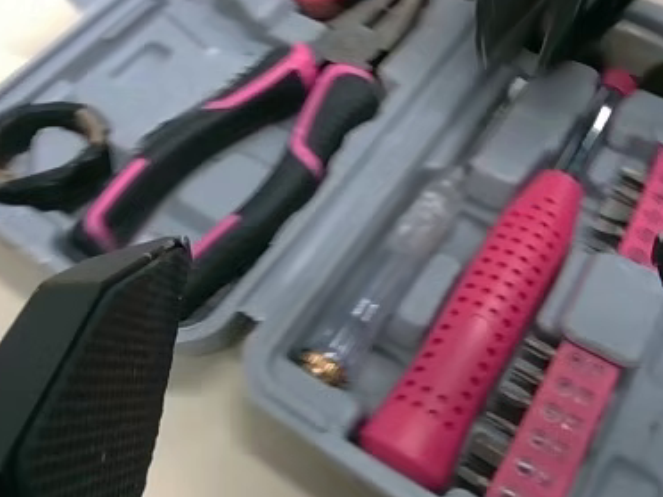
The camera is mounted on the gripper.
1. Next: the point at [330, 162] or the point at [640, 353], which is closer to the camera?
The point at [640, 353].
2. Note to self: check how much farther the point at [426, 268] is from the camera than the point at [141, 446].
4.7 inches.
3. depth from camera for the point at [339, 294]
7.9 inches.
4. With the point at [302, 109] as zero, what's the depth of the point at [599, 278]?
-1.9 inches.
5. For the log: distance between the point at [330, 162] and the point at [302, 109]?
1.2 inches.
